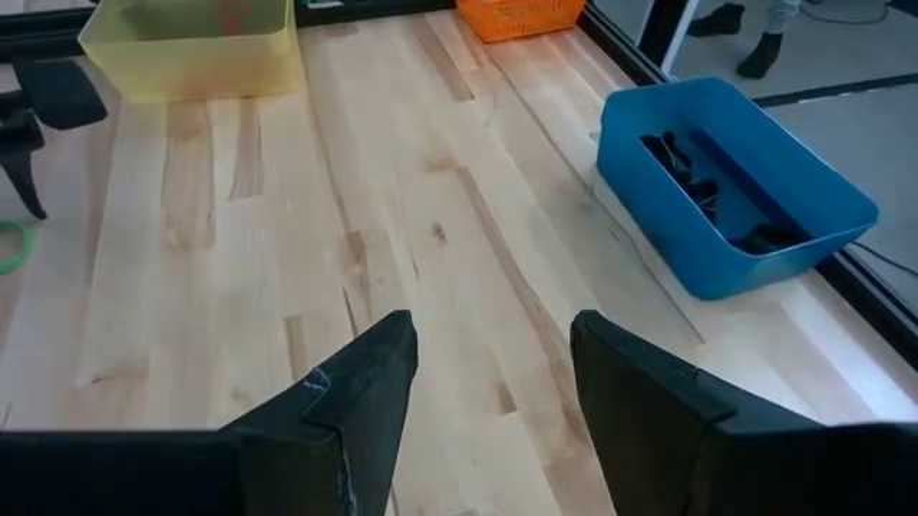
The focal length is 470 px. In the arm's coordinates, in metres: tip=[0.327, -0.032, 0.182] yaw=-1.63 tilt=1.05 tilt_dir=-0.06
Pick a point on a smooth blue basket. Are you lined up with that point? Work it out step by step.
Smooth blue basket: at (772, 178)
Going straight down, the gripper lands at: (474, 509)
Gap right in the picture: about 0.253 m
Gap up in the picture: about 0.242 m
Picture right, in the arm's axes = (cos(yaw), sin(yaw)) = (cos(-1.63), sin(-1.63)) = (-0.059, -0.998)
Picture up, in the arm's axes = (-sin(yaw), cos(yaw)) = (0.998, -0.059)
Move = gap right * picture right + gap up * picture up = 0.253 * (-0.059, -0.998) + 0.242 * (0.998, -0.059) = (0.227, -0.267) m
Target = tip + move = (0.327, -0.032) + (0.227, -0.267) = (0.554, -0.299) m
Length of the move = sqrt(0.227^2 + (-0.267)^2) = 0.350 m
Lined up (within 0.02 m)? 0.350 >= 0.02, so no
